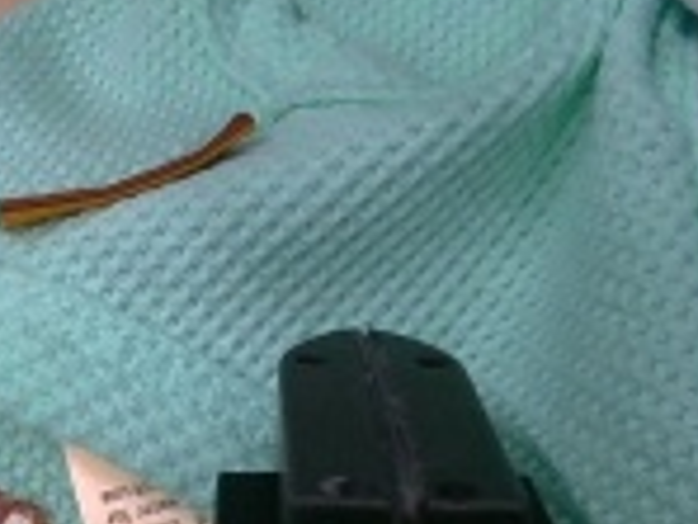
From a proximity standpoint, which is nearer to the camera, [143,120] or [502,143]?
[502,143]

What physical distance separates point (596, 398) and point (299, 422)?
29mm

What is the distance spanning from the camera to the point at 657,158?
104 millimetres

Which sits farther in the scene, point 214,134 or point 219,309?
point 214,134

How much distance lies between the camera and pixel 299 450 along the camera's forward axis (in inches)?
3.00

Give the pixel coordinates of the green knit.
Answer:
(440, 129)

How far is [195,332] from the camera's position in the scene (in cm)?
9.6

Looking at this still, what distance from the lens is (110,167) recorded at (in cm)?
13.7

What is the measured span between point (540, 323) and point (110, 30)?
0.276 ft

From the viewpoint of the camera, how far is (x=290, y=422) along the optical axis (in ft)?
0.265

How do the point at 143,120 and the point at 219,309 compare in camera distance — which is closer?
the point at 219,309

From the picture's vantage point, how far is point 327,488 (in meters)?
0.072

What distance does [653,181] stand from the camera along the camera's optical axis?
0.336ft

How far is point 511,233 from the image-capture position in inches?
4.20

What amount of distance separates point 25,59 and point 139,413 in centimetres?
7.6

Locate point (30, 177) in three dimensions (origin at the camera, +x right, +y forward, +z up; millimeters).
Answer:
(-43, 137, 11)

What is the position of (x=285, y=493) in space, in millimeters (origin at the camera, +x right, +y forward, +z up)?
(-5, 73, -17)

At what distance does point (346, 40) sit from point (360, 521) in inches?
3.82
